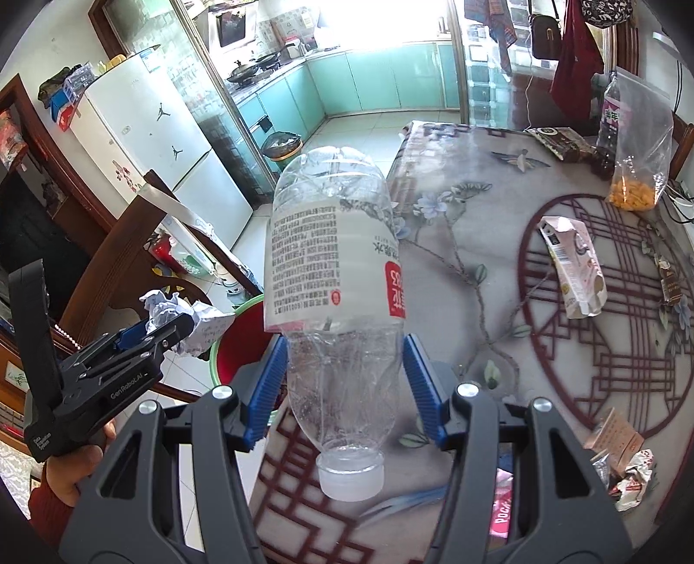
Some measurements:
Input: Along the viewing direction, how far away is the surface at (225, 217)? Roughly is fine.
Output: Looks like 1.6 metres.
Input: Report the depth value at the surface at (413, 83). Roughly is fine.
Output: Depth: 1.9 metres.
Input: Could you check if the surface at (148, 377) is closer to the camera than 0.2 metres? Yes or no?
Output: yes
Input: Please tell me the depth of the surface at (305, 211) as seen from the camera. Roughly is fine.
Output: It's 0.1 metres away.
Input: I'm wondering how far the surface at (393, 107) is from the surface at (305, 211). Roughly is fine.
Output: It comes to 2.7 metres.
